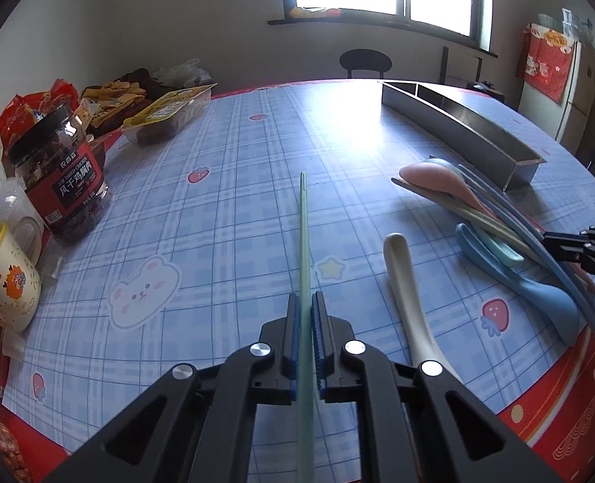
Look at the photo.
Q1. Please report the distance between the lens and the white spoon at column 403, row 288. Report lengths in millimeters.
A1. approx. 133 mm

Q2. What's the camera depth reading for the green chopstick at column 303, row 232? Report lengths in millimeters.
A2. approx. 170 mm

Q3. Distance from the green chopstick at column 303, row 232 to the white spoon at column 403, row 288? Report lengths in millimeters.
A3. approx. 76 mm

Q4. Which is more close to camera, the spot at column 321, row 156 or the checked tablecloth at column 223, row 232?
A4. the checked tablecloth at column 223, row 232

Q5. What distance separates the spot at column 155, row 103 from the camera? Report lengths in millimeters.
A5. approx. 367 mm

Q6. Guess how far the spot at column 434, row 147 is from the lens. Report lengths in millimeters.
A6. approx. 257 mm

